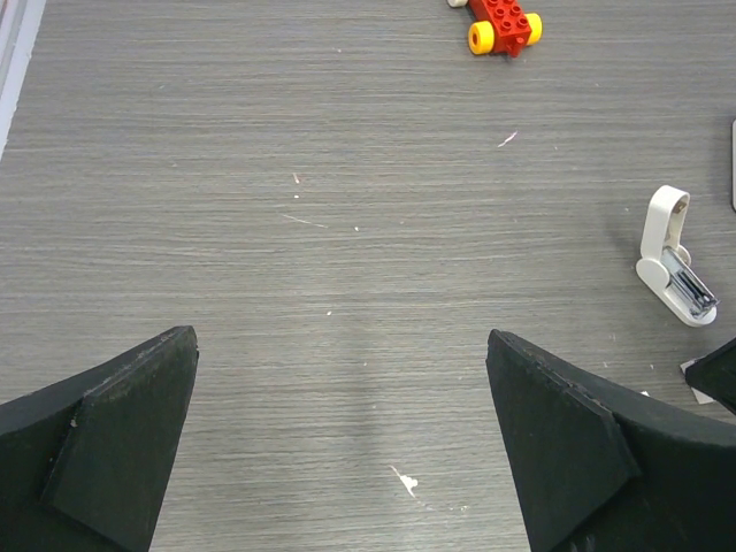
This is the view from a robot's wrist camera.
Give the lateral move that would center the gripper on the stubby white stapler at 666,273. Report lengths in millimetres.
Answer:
Right 239mm
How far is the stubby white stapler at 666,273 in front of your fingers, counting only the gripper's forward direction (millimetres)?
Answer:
About 155mm
